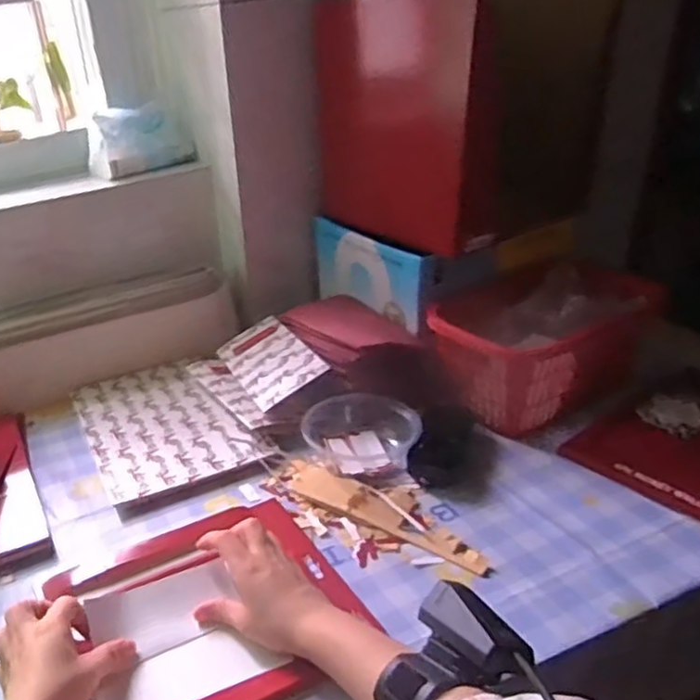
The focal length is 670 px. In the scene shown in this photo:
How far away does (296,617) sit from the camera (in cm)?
46.2

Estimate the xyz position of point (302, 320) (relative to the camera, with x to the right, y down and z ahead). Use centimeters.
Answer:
(-6.3, -3.2, 81.7)

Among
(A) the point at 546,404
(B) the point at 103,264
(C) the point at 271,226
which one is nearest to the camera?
(A) the point at 546,404

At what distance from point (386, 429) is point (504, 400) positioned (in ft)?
0.40

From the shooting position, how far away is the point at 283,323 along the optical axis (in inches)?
32.94

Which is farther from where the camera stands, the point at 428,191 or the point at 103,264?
the point at 103,264

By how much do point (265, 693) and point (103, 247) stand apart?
1027 millimetres

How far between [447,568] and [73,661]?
30.2 centimetres

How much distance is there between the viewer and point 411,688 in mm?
379

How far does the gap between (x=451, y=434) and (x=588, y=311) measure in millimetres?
181

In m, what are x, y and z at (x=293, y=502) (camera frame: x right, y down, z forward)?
(-0.057, 0.148, 0.631)

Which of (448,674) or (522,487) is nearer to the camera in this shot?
(448,674)

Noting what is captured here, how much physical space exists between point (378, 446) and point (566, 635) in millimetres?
254

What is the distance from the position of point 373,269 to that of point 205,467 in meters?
0.31

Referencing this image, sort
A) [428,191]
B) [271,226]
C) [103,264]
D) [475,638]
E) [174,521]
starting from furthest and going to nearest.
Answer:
[103,264], [271,226], [428,191], [174,521], [475,638]

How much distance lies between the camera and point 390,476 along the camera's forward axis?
2.189 feet

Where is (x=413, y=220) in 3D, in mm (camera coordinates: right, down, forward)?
(66, -148, 833)

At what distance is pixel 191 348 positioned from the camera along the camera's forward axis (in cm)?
93.0

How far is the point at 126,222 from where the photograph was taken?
1.27 meters

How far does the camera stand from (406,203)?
0.83 meters

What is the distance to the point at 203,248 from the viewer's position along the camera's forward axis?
4.244 feet

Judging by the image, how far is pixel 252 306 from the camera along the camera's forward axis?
0.93 m

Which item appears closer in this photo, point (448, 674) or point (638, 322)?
point (448, 674)
